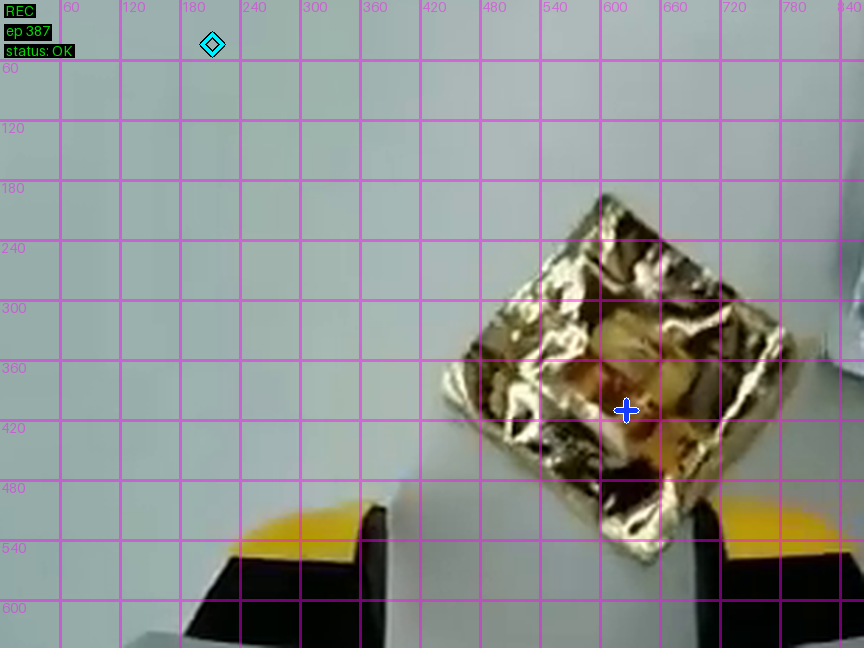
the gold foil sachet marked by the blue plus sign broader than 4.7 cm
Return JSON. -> {"result": true}
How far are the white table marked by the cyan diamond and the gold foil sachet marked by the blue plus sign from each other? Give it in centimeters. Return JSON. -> {"result_cm": 17.5}
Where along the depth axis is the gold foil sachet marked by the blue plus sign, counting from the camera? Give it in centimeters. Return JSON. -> {"result_cm": 13.0}
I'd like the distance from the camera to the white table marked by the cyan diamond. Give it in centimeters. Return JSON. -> {"result_cm": 17.6}
